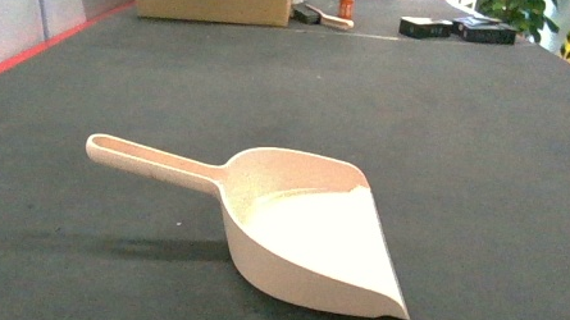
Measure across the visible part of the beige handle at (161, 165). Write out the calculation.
Physical size ≈ 12.0 cm
Edges: (85, 144), (217, 181)
Apparent size = √((217 − 85)² + (181 − 144)²) = 137 px
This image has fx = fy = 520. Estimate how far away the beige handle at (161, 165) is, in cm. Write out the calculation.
Depth = focal length × physical size / apparent size = 520 × 12.0 / 137 = 45.5 cm
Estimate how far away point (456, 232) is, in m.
0.536
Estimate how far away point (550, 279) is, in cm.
46.7
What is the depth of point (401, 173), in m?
0.663
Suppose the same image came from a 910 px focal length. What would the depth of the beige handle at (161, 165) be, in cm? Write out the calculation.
Depth = focal length × physical size / apparent size = 910 × 12.0 / 137 = 79.7 cm
